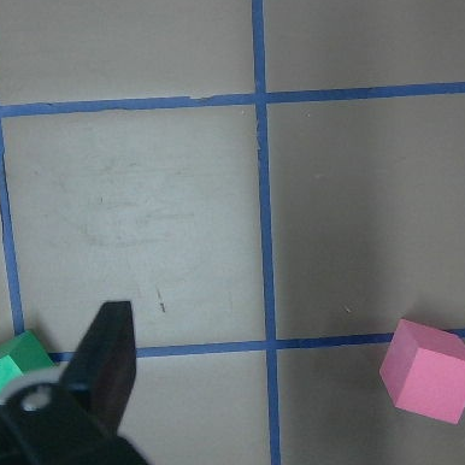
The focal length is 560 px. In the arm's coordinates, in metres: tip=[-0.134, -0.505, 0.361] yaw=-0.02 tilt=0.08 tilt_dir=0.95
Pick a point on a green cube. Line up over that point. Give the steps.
Green cube: pixel (19, 355)
Spot straight below the gripper: (264, 162)
Error right in the picture ≈ -0.221 m
Error up in the picture ≈ -0.165 m
Picture right, in the arm's axes = (cos(yaw), sin(yaw)) = (cos(-0.02), sin(-0.02)) = (1.000, -0.020)
Picture up, in the arm's axes = (-sin(yaw), cos(yaw)) = (0.020, 1.000)
Move = error right × picture right + error up × picture up = -0.221 × (1.000, -0.020) + (-0.165) × (0.020, 1.000) = (-0.224, -0.161) m
Target = tip + move = (-0.134, -0.505) + (-0.224, -0.161) = (-0.358, -0.666) m
Length of the move = √((-0.224)² + (-0.161)²) = 0.276 m
Lined up before moving (within 0.02 m)? 0.276 ≥ 0.02, so no
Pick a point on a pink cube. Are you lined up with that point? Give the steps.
Pink cube: pixel (427, 377)
Spot straight below the gripper: (264, 162)
Error right in the picture ≈ 0.137 m
Error up in the picture ≈ -0.184 m
Picture right, in the arm's axes = (cos(yaw), sin(yaw)) = (cos(-0.02), sin(-0.02)) = (1.000, -0.020)
Picture up, in the arm's axes = (-sin(yaw), cos(yaw)) = (0.020, 1.000)
Move = error right × picture right + error up × picture up = 0.137 × (1.000, -0.020) + (-0.184) × (0.020, 1.000) = (0.133, -0.187) m
Target = tip + move = (-0.134, -0.505) + (0.133, -0.187) = (-0.001, -0.692) m
Length of the move = √(0.133² + (-0.187)²) = 0.229 m
Lined up (within 0.02 m)? 0.229 ≥ 0.02, so no
